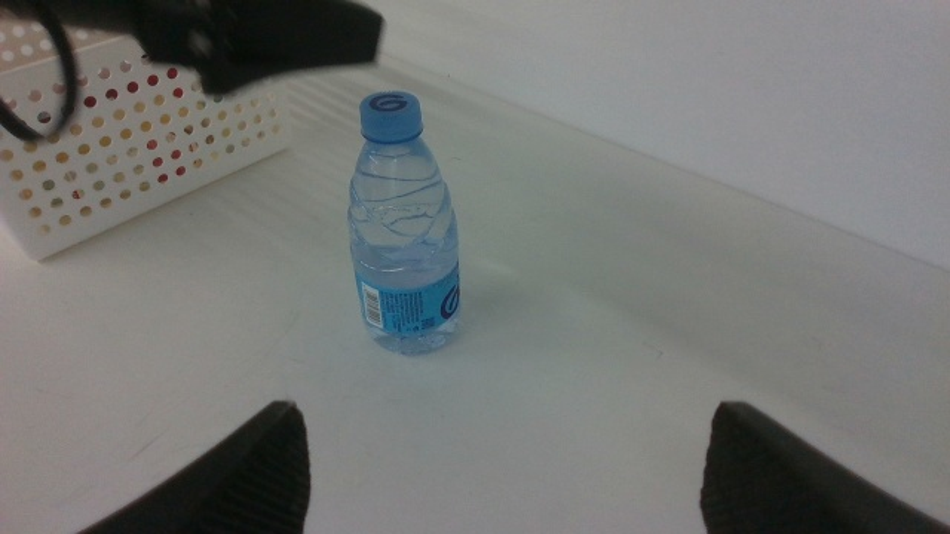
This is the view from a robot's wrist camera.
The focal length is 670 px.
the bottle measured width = 2.5 inches.
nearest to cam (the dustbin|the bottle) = The bottle.
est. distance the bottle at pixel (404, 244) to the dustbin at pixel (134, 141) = 10.7 inches.
